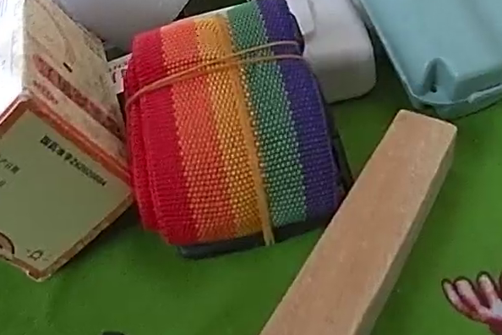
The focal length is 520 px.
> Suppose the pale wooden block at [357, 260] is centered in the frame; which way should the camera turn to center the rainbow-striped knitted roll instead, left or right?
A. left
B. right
A
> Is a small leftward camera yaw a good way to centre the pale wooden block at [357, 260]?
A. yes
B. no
B
